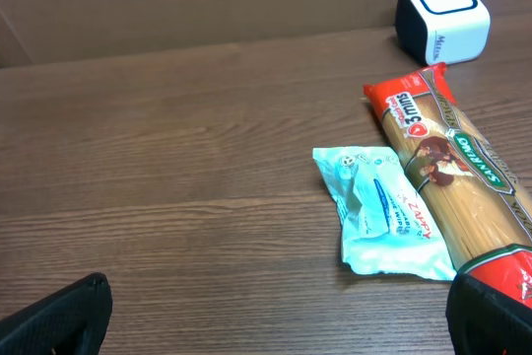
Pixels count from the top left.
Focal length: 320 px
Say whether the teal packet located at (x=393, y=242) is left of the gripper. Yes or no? No.
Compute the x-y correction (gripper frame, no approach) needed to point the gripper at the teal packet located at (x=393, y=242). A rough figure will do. Right 0.09 m and down 0.07 m.
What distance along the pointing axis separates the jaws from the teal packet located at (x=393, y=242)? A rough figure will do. Approximately 0.12 m.
